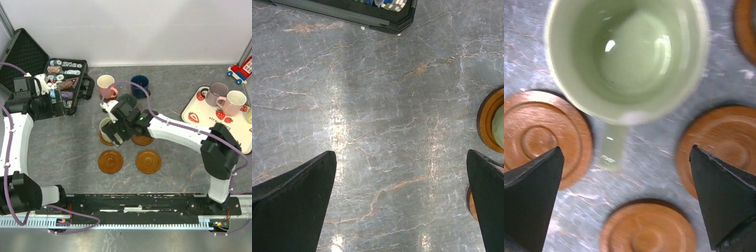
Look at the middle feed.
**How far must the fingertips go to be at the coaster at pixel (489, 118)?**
Looks like 0.24 m.

